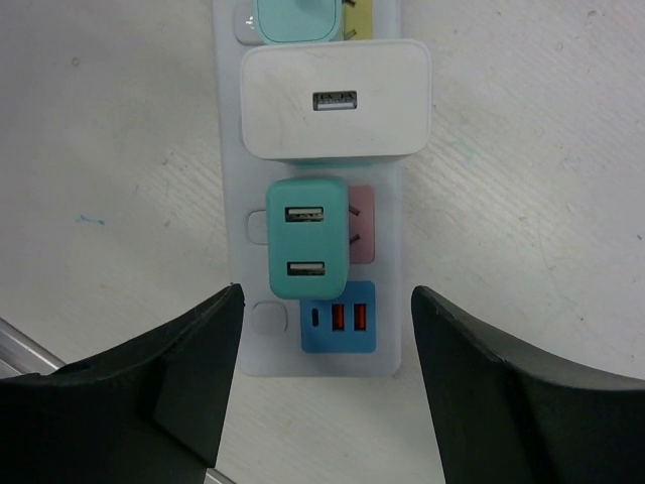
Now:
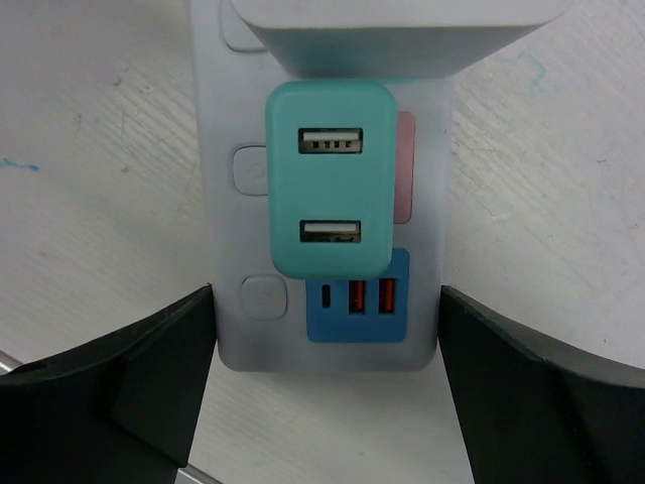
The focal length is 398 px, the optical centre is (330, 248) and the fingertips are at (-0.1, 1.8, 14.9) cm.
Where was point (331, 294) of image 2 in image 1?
[318, 315]
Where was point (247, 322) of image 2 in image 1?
[257, 336]
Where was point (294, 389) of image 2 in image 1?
[291, 397]
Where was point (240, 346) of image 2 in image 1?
[252, 355]
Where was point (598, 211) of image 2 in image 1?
[523, 255]
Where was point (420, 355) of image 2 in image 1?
[388, 363]
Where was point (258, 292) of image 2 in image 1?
[265, 315]
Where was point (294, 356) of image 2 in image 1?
[292, 364]
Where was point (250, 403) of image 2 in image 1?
[255, 409]
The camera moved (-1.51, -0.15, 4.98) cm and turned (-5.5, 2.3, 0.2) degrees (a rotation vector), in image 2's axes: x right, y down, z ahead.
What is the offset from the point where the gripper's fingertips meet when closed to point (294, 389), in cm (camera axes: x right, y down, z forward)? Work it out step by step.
Same point in image 1: (291, 397)
Lens distortion: small
Without the rotation = (291, 397) rotated by (5.5, -2.3, -0.2) degrees = (277, 356)
Disparity in y = 356 − 389 = -33 px
Pixels from centre = 356 − 248 = 108 px
Depth = (focal length × move down − pixels from centre × move ahead) ÷ disparity = (398 × (-0.15) − 108 × 4.98) ÷ (-33) = (-59.7 − 537.84) ÷ (-33) = -597.54 ÷ (-33) = 18.1 cm
Right of the camera = (x − centre x) × depth ÷ focal length = (294 − 330) × 18.1 ÷ 398 = -1.6 cm
Down from the camera = (y − centre y) × depth ÷ focal length = (389 − 248) × 18.1 ÷ 398 = 6.4 cm
From the fingertips = (right, down, depth) − fingertips = (-1.6, 6.4, 18.1) − (-0.1, 1.8, 14.9) = (-1.5, 4.6, 3.2) cm
Between the fingers? no
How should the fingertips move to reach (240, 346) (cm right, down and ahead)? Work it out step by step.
Same point in image 1: (252, 355)
Lens distortion: small
Without the rotation = (252, 355) rotated by (5.5, -2.3, -0.2) degrees = (237, 316)
Disparity in y = 316 − 346 = -30 px
Pixels from centre = 316 − 248 = 68 px
Depth = (focal length × move down − pixels from centre × move ahead) ÷ disparity = (398 × (-0.15) − 68 × 4.98) ÷ (-30) = (-59.7 − 338.64) ÷ (-30) = -398.34 ÷ (-30) = 13.3 cm
Right of the camera = (x − centre x) × depth ÷ focal length = (240 − 330) × 13.3 ÷ 398 = -3.0 cm
Down from the camera = (y − centre y) × depth ÷ focal length = (346 − 248) × 13.3 ÷ 398 = 3.3 cm
From the fingertips = (right, down, depth) − fingertips = (-3.0, 3.3, 13.3) − (-0.1, 1.8, 14.9) = (-2.9, 1.5, -1.6) cm
Between the fingers? maybe
